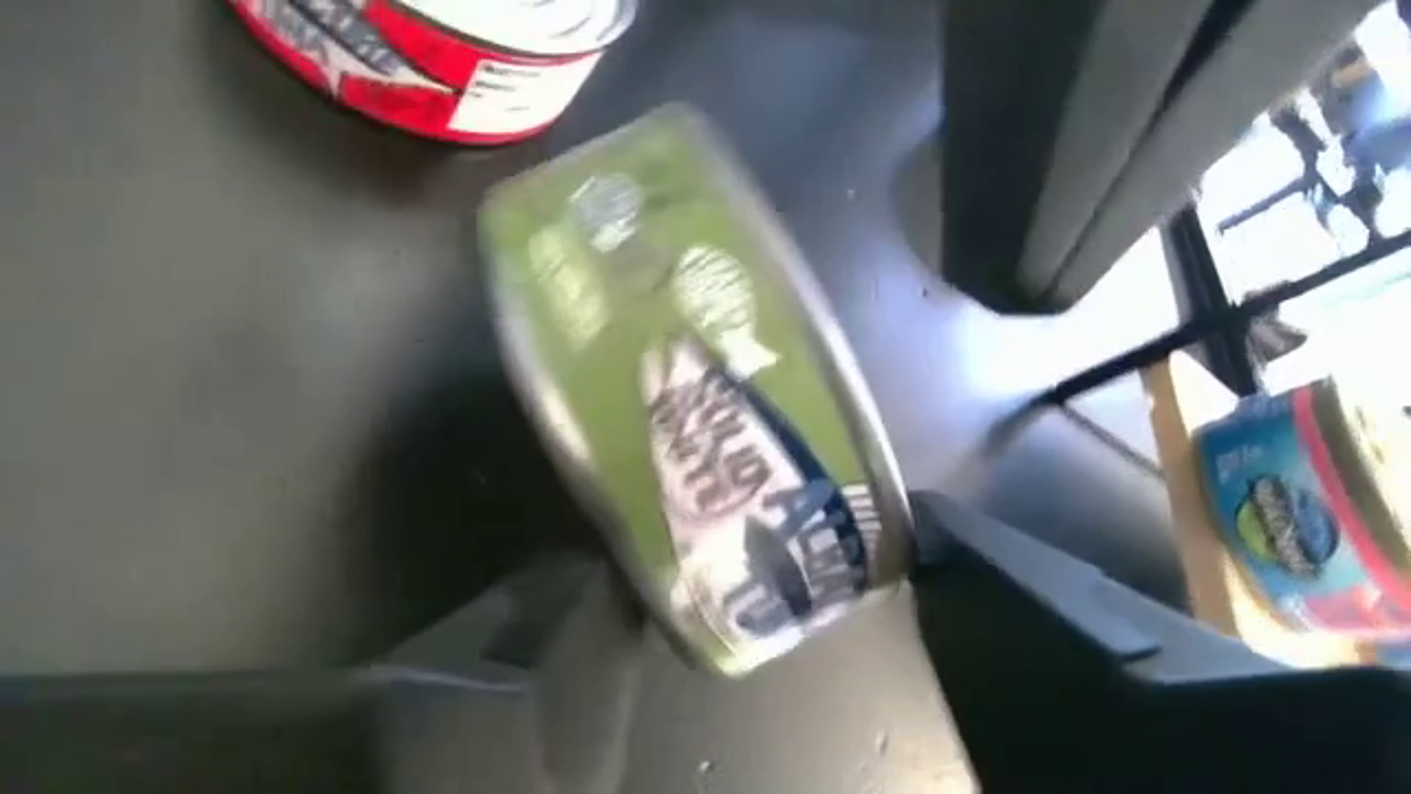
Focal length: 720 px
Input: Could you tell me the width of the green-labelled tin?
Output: I'd estimate 3cm.
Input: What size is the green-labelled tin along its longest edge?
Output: Around 6cm long.
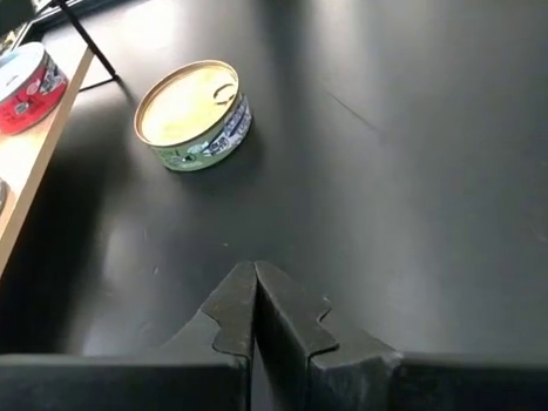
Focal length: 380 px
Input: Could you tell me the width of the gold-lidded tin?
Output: I'd estimate 7cm.
